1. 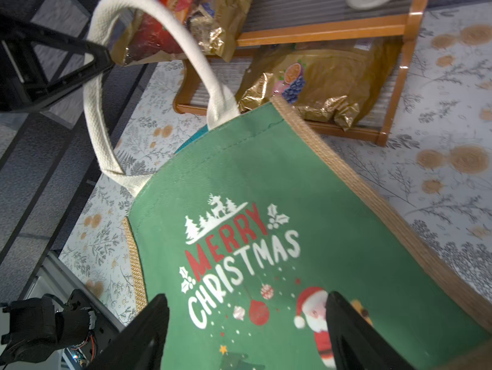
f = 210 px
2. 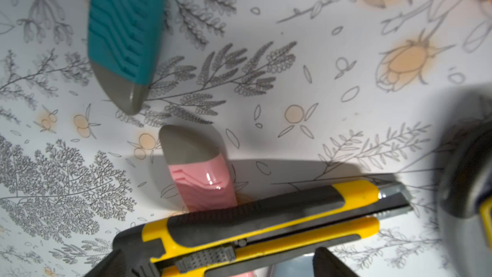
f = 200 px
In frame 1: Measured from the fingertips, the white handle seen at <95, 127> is 212 mm away.
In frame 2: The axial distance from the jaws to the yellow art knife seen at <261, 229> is 7 mm.
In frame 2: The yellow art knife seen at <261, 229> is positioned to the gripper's right.
